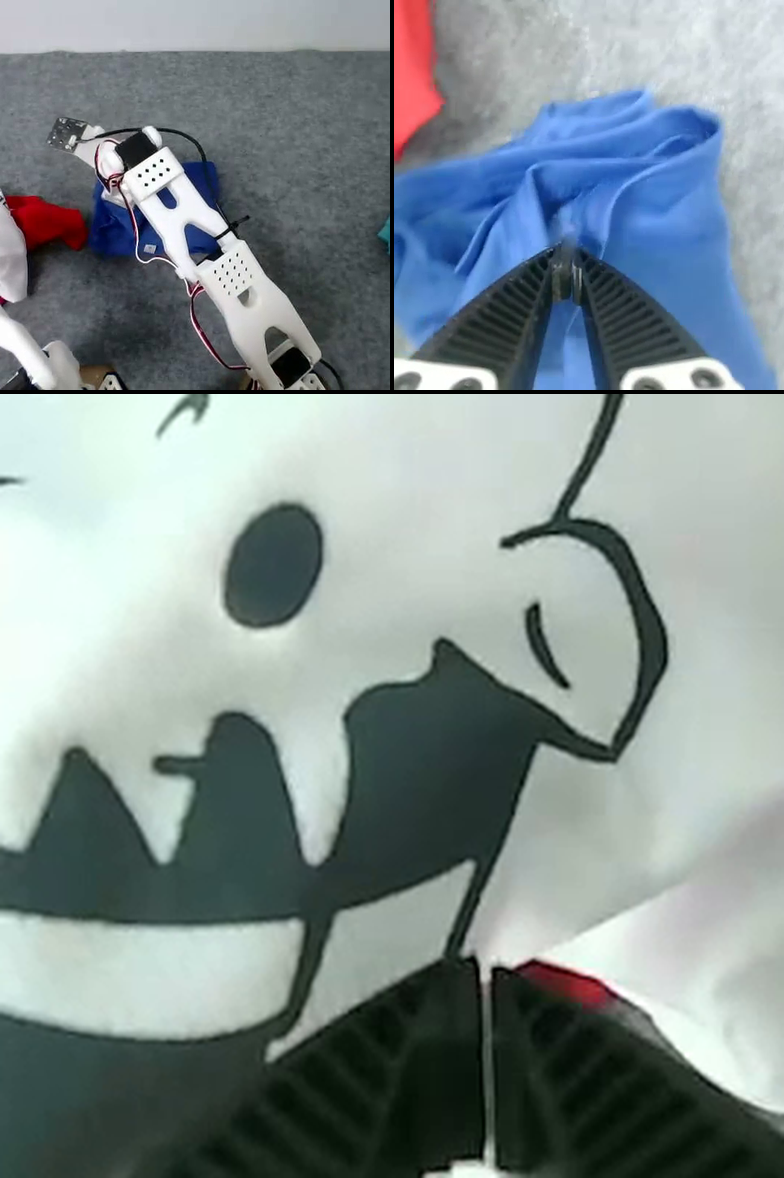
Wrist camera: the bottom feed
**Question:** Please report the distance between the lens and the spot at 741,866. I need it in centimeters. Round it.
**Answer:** Estimated at 14 centimeters.

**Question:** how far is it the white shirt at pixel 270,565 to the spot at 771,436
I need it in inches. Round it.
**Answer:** Looks like 2 inches.

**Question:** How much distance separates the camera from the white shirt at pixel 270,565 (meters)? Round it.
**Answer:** It's 0.12 meters away.

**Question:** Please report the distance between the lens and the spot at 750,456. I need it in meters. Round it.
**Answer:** Depth: 0.13 meters.

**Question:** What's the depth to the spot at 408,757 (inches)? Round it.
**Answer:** Maybe 5 inches.

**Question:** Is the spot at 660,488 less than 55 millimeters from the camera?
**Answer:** No.

